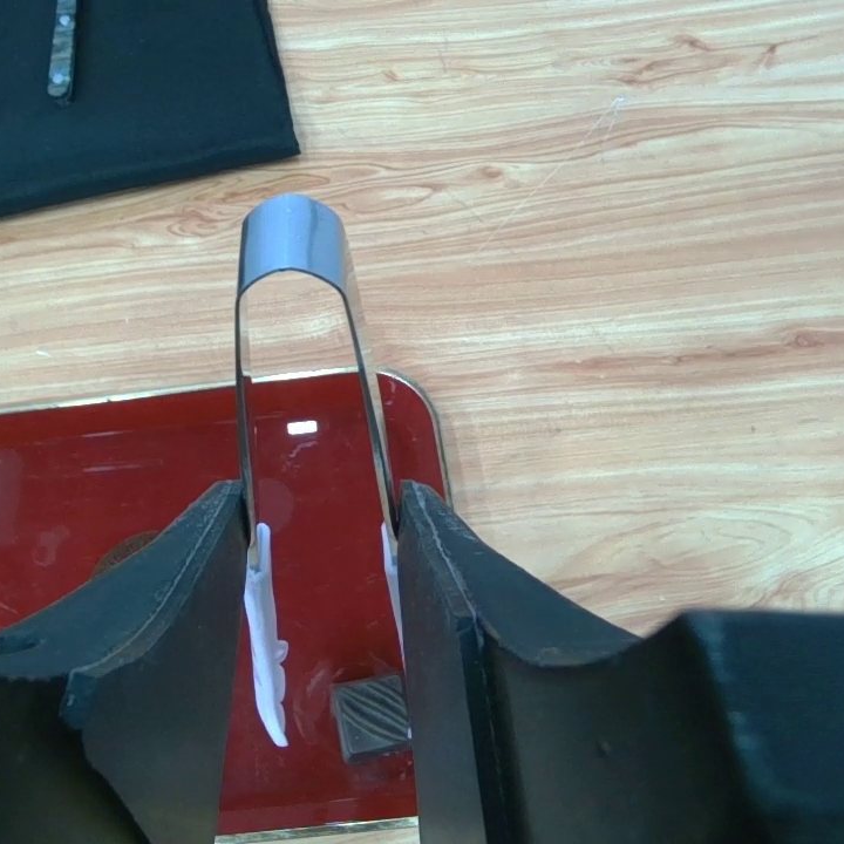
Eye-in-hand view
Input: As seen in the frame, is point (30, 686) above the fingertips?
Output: no
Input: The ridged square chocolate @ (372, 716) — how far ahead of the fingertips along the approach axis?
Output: 0.5 cm
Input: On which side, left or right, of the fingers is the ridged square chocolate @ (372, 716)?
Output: right
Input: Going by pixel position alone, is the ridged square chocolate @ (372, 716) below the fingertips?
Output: yes
